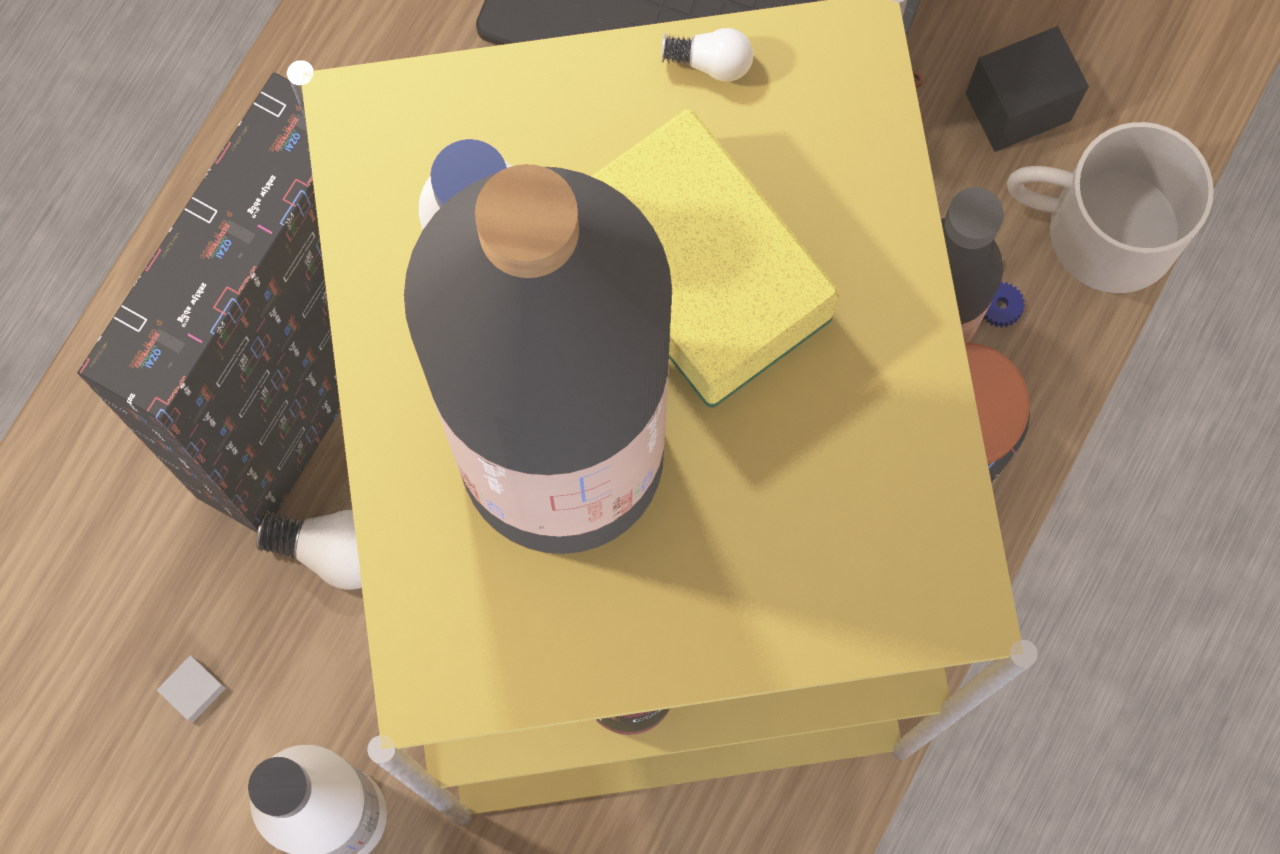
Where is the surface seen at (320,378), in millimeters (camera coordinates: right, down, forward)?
(-193, -29, 1308)

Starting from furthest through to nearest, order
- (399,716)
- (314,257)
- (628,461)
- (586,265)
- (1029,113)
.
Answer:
(1029,113) > (314,257) > (399,716) > (628,461) > (586,265)

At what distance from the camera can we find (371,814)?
1255 millimetres

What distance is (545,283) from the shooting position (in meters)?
0.652

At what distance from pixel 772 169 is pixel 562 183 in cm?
34.4

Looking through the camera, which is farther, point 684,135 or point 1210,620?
point 1210,620

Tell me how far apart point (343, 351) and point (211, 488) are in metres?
0.344

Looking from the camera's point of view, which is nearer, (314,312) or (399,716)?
(399,716)

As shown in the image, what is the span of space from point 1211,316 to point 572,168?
1.357 metres

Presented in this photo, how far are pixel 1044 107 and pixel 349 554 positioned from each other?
0.522 m

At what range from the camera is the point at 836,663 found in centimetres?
91.5

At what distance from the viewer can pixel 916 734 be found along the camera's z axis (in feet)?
4.021

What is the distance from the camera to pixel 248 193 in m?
1.105

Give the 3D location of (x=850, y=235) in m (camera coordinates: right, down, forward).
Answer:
(0.093, -0.085, 0.960)

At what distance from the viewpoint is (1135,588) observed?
211.6 centimetres

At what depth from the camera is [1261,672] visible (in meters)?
2.096

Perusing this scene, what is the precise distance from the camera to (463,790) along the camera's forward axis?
4.353ft
